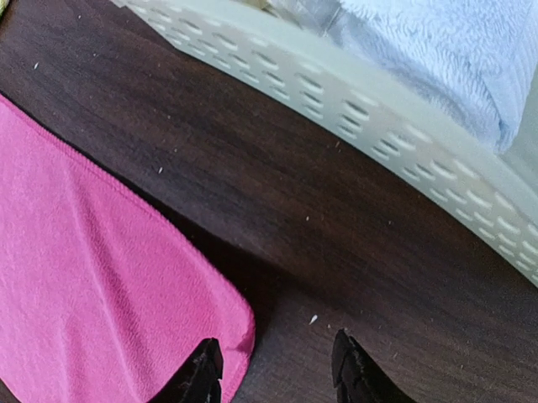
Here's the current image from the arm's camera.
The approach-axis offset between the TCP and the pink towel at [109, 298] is 4.4 cm.
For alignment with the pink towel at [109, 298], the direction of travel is left.
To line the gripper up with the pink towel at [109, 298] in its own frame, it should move 9.8 cm to the left and 2.3 cm down.
